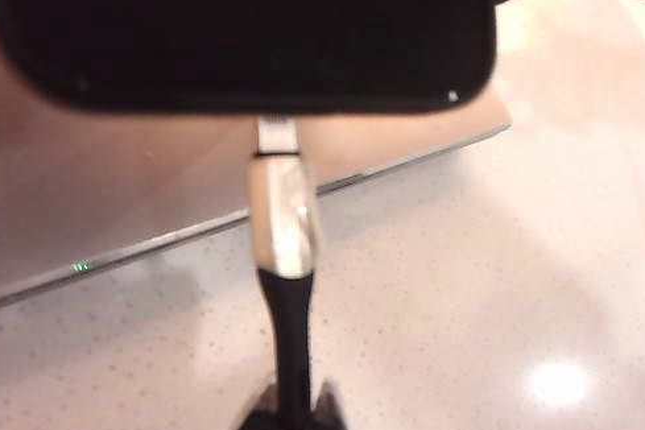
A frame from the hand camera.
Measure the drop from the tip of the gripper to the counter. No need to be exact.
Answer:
Around 8cm.
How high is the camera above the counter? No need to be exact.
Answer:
Around 16cm.
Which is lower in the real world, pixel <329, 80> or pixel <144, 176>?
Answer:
Pixel <144, 176>.
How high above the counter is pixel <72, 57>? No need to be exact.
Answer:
Around 10cm.
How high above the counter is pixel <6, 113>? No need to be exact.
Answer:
Around 2cm.
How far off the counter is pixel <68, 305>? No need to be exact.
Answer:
Around 0cm.
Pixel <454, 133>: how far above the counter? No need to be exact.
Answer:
Around 2cm.
